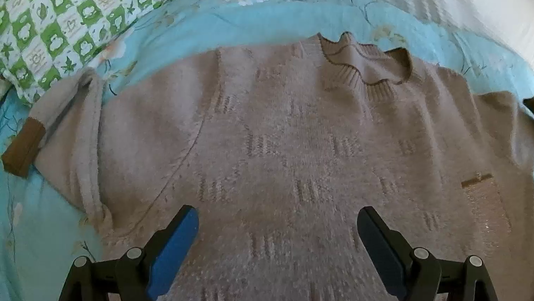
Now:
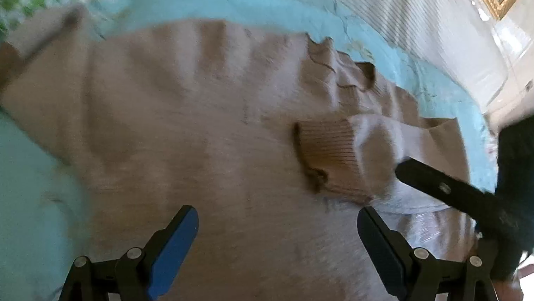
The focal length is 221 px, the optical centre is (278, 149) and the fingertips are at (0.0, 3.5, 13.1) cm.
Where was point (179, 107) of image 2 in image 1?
[178, 153]
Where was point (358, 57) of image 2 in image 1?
[388, 44]
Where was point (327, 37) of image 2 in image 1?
[345, 32]
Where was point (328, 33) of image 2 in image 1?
[347, 27]
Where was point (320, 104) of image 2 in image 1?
[345, 112]
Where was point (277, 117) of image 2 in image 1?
[290, 140]
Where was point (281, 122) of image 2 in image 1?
[295, 146]
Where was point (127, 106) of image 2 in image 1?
[132, 159]
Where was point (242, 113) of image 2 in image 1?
[247, 144]
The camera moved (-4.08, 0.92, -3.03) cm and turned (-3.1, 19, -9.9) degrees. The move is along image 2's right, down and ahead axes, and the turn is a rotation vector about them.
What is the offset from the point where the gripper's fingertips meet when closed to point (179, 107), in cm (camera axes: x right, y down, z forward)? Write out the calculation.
In image 1: (178, 153)
Lens distortion: small
Corrected for the turn = (178, 153) rotated by (3.1, -19, 9.9) degrees = (72, 111)
Shift in x = 72 - 179 = -107 px
Pixels from centre = 72 - 278 = -206 px
Depth = (focal length × move right - pixels from centre × move ahead) / shift = (221 × (-4.08) - (-206) × (-3.03)) / (-107) = (-901.68 - 624.18) / (-107) = -1525.86 / (-107) = 14.3 cm
Right of the camera ≈ -7.1 cm
Down from the camera ≈ -3.0 cm
Offset = (right, down, depth) - fingertips = (-7.1, -3.0, 14.3) - (0.0, 3.5, 13.1) = (-7.1, -6.5, 1.2) cm
Between the fingers? no
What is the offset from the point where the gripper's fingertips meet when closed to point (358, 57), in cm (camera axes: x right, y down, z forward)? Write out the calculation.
In image 1: (388, 44)
Lens distortion: too large to triangulate
Estimated depth ≈ 29.7 cm
Right of the camera ≈ 12.0 cm
Down from the camera ≈ -13.9 cm
Offset = (right, down, depth) - fingertips = (12.0, -13.9, 29.7) - (0.0, 3.5, 13.1) = (12.0, -17.4, 16.6) cm
Between the fingers? no
